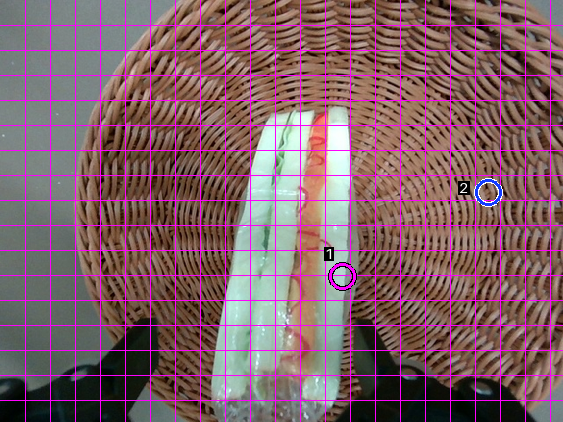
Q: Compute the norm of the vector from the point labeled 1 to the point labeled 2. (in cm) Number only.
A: 12.9
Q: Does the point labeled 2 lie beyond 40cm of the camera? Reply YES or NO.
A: NO
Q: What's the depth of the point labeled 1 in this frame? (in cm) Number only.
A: 14.2
